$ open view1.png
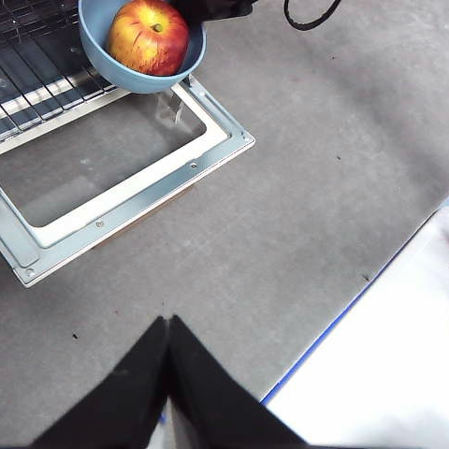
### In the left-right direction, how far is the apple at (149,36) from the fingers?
2.0 centimeters left

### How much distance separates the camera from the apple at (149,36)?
approximately 40.4 centimeters

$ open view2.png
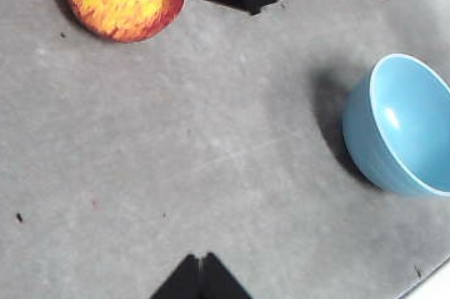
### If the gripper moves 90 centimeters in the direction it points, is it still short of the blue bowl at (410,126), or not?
no

